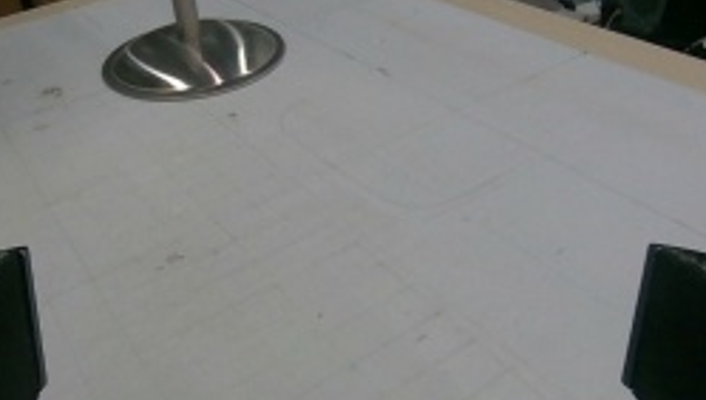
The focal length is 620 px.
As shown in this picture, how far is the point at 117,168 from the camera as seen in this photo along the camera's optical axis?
36.8 centimetres

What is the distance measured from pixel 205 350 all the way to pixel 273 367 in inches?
1.23

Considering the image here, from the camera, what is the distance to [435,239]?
12.25 inches

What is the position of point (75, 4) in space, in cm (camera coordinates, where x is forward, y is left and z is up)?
(61.6, 28.6, 20.3)

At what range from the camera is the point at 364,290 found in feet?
0.926

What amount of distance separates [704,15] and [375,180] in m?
1.524

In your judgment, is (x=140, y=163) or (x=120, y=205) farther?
(x=140, y=163)

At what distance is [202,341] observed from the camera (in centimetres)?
25.7

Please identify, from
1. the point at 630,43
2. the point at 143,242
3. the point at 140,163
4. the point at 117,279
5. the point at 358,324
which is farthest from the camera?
the point at 630,43

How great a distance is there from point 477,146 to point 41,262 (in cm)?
25.5

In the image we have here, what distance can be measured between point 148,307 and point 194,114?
183mm

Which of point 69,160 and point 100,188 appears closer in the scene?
point 100,188

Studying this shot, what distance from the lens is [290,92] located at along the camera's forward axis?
1.448ft

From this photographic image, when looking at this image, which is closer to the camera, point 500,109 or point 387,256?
point 387,256

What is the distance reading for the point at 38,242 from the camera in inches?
12.27

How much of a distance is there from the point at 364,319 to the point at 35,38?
1.491 feet

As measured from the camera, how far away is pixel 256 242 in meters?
0.311

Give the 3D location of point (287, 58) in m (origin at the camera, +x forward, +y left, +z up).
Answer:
(0.488, 0.052, 0.110)

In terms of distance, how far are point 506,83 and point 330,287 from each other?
0.229 metres

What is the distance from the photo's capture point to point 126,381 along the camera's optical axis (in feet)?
0.785

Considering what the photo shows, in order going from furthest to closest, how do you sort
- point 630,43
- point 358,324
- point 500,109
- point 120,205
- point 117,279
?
point 630,43, point 500,109, point 120,205, point 117,279, point 358,324

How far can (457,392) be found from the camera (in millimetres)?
239

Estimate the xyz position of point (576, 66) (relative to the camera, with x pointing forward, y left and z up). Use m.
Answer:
(0.461, -0.153, 0.092)
